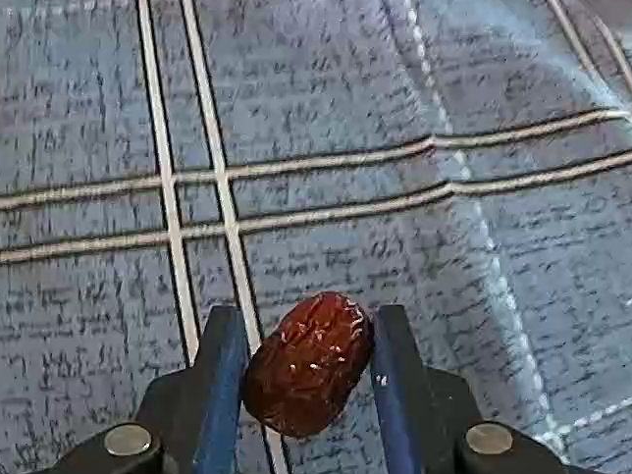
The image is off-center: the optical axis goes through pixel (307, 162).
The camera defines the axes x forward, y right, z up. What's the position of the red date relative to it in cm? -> 11.0, -0.1, -4.0
